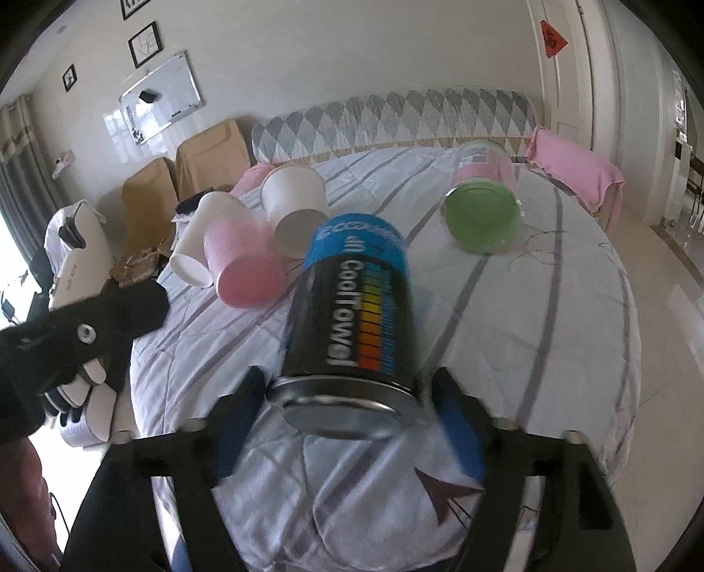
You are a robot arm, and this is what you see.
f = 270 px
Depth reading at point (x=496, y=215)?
16.7 cm.
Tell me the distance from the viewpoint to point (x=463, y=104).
100.4 cm.
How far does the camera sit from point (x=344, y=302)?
10.3 cm.
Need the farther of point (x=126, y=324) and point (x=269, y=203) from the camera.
Point (x=269, y=203).
